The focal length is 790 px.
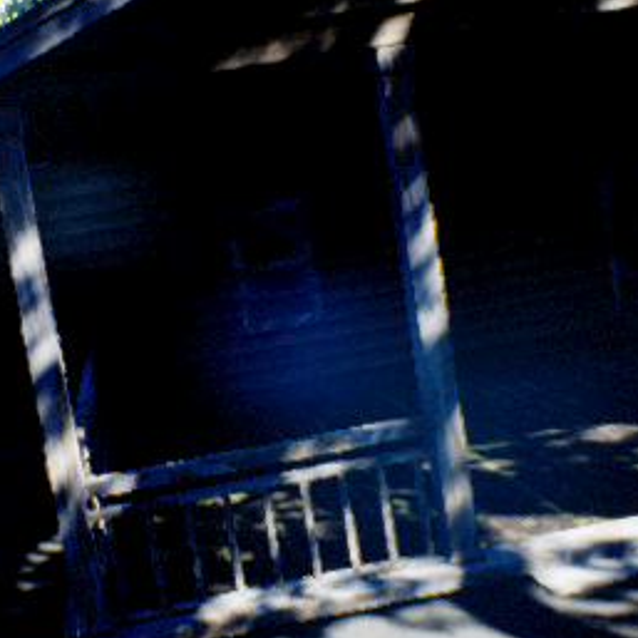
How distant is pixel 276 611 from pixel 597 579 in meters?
2.02

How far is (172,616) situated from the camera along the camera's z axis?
5264 mm

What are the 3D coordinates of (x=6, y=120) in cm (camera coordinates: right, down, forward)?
(-190, -121, 450)

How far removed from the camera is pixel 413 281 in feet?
17.5

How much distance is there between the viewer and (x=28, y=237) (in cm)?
464

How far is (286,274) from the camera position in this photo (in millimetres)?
20452

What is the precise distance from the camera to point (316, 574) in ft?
18.0

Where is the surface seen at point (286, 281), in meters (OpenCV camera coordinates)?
(-0.97, -0.99, 20.48)

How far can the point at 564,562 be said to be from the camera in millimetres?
5721

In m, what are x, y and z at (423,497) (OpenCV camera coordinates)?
(0.64, 1.18, 5.61)

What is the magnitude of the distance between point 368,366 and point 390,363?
299 millimetres

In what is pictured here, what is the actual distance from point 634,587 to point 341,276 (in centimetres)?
558

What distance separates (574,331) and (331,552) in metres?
6.29

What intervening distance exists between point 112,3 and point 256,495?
471 centimetres

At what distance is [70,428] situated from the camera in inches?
192

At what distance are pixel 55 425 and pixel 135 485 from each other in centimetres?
65

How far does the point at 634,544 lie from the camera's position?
583cm

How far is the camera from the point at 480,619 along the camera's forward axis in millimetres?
5338
